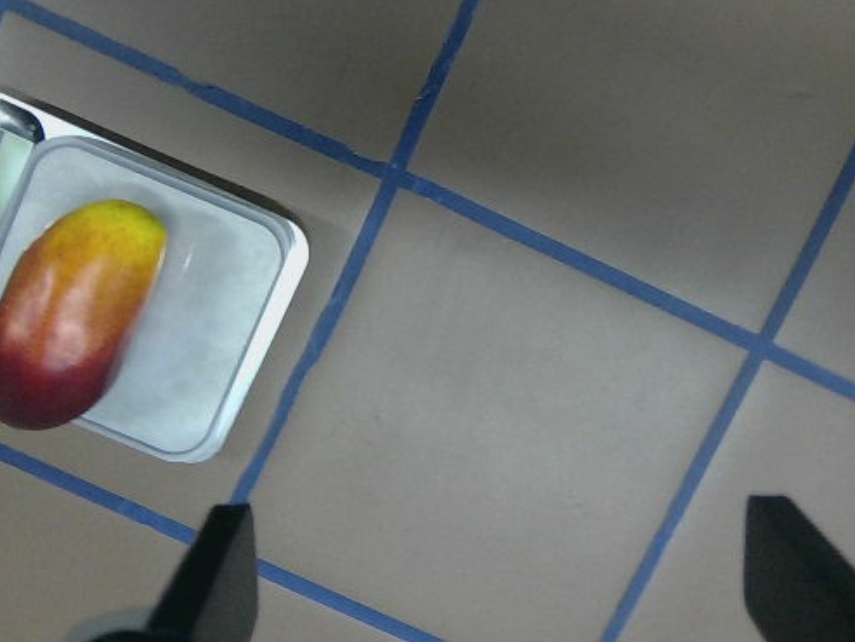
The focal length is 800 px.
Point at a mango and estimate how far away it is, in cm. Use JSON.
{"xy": [77, 290], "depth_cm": 39.5}
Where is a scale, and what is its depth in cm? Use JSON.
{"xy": [19, 163], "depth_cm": 43.5}
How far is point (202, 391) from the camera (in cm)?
45.0
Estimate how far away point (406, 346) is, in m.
0.471
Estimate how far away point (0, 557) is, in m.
0.470
